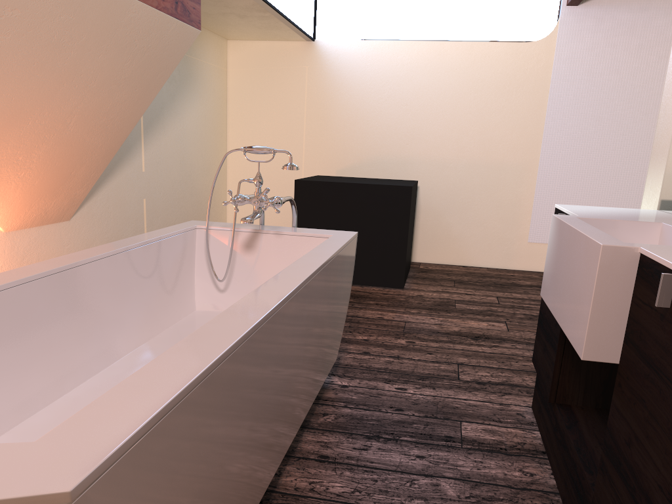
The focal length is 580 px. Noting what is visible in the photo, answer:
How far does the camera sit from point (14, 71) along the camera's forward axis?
2.04 metres

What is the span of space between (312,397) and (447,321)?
1.66 meters

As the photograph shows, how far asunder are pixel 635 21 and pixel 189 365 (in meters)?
5.04

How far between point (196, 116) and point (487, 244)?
2.76m

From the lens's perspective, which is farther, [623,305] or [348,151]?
[348,151]

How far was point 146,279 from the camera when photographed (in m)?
2.19

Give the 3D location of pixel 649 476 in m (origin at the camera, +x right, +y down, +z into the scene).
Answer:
(0.58, 0.37, 1.08)

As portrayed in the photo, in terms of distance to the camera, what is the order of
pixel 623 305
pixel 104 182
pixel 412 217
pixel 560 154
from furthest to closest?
pixel 560 154 > pixel 412 217 > pixel 104 182 > pixel 623 305

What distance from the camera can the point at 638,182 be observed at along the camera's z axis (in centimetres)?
491

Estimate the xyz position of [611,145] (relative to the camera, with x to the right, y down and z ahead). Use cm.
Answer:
(232, -109, 488)

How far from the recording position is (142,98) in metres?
2.92

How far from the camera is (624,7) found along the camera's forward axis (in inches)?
184

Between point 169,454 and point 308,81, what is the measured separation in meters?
4.81

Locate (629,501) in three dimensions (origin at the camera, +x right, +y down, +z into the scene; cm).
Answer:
(59, 45, 117)

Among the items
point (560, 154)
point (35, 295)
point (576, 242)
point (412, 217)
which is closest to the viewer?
point (576, 242)

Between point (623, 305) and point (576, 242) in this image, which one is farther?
point (576, 242)

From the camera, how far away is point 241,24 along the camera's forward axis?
458cm

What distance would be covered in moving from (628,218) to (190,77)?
3773 mm

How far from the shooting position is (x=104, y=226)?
3.62m

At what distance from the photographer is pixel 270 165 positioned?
17.9 ft

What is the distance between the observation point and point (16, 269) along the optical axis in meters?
1.62

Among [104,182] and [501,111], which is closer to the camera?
[104,182]

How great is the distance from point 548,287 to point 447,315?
195 cm
